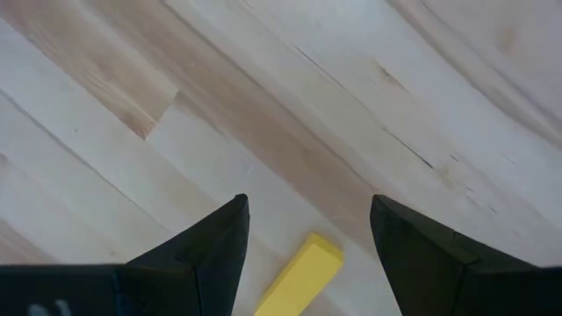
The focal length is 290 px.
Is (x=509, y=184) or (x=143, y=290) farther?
(x=509, y=184)

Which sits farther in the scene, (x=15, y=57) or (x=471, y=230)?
(x=15, y=57)

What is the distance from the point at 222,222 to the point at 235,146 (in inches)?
4.12

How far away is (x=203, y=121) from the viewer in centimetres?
18.0

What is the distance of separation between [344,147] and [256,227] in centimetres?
7.9

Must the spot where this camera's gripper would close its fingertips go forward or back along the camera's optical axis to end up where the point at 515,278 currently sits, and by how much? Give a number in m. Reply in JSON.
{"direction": "back", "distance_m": 0.062}

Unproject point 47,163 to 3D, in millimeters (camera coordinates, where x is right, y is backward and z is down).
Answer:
(-173, -207, 2)

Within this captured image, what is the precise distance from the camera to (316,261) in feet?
0.580

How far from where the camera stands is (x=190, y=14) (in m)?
0.165

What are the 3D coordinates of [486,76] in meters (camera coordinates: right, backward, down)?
(0.107, -0.148, -0.044)

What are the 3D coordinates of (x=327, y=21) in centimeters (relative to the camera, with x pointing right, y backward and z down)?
(2.4, -15.4, -7.6)

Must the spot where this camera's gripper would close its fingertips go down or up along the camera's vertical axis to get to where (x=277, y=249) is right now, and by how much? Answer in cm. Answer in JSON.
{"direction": "down", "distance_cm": 4.2}

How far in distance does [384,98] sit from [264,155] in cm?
7.8

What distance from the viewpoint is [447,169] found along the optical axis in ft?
0.536

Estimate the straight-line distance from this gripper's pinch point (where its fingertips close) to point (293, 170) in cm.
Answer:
7.0

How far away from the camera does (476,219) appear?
167 millimetres

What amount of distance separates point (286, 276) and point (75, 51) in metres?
0.199

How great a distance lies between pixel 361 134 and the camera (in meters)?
0.166

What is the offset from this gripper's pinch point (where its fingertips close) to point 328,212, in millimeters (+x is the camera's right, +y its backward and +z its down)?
(18, -72, 15)

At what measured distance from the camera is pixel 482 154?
15.8 centimetres

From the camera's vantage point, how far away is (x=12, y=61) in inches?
7.50

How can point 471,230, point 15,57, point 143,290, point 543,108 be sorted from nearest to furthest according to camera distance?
point 143,290, point 543,108, point 471,230, point 15,57

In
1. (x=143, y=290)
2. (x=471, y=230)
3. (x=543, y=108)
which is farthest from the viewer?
(x=471, y=230)

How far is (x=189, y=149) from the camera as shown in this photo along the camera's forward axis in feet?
0.611
